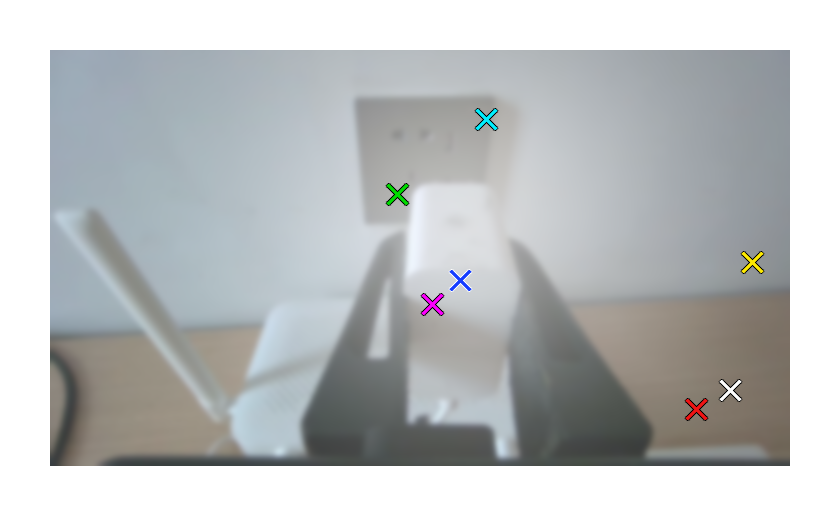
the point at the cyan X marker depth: 0.236 m
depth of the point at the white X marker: 0.289 m
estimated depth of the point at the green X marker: 0.261 m
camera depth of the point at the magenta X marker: 0.101 m
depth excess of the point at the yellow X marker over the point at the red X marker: 0.074 m
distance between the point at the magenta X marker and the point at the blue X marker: 0.011 m
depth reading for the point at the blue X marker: 0.096 m
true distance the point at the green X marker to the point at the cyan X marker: 0.076 m
